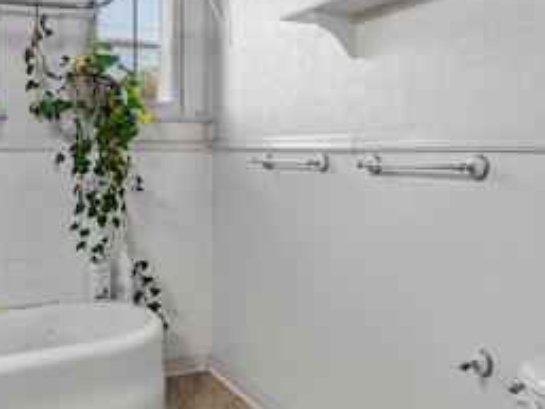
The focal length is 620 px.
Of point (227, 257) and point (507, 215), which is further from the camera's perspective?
point (227, 257)

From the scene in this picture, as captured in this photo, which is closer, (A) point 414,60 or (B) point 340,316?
(A) point 414,60

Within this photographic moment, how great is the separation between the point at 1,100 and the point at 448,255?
201 cm

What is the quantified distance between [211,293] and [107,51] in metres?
1.34

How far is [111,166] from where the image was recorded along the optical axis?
279 cm

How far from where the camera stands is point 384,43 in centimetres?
201

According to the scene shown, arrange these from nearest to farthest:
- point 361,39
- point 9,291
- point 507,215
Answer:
point 507,215
point 361,39
point 9,291

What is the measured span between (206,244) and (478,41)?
189 cm

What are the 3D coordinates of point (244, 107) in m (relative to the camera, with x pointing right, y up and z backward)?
(-0.14, 0.46, -2.87)

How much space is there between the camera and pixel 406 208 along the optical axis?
1.94 metres

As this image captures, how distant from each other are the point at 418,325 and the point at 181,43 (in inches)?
75.4

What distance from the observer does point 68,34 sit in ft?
9.24

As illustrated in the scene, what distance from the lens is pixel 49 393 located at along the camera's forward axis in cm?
221

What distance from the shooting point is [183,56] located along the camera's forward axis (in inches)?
123

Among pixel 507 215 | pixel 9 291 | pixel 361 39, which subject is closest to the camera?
pixel 507 215

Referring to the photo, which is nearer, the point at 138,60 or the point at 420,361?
the point at 420,361

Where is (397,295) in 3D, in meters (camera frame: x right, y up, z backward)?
(0.38, -0.28, -2.00)

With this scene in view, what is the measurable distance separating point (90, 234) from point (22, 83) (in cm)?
77

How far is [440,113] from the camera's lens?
1.82m

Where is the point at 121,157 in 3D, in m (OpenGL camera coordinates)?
(-0.73, 0.23, -2.91)

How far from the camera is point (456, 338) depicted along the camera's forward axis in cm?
181

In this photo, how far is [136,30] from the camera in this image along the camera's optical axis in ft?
10.0

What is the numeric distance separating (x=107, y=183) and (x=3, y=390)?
110cm
